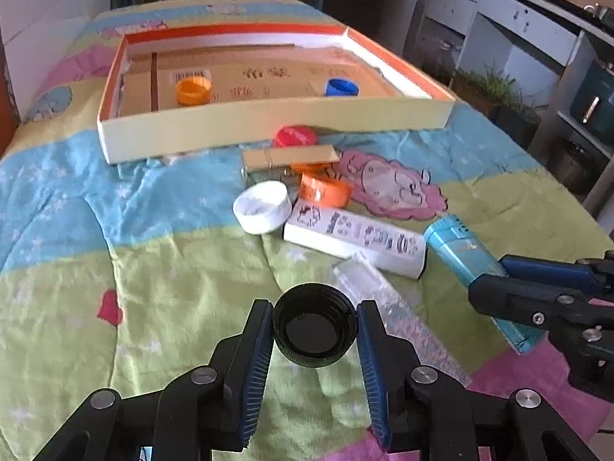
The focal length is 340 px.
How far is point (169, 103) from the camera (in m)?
0.260
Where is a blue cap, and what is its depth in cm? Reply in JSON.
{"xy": [341, 87], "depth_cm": 31.9}
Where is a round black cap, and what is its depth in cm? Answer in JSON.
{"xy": [316, 331], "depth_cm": 12.3}
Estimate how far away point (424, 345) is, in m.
0.132
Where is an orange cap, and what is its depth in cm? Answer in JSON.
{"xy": [194, 91], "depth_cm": 27.5}
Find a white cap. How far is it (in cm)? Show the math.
Position in the image: (263, 206)
Edge pixels: (238, 221), (289, 195)
Apparent size = sqrt((289 - 238)**2 + (221 - 195)**2) = 57 px
Physical size ~ 3.1 cm
Distance from the camera = focal length * physical size / apparent size = 340 * 3.1 / 57 = 18.5 cm
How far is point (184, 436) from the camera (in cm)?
5.7
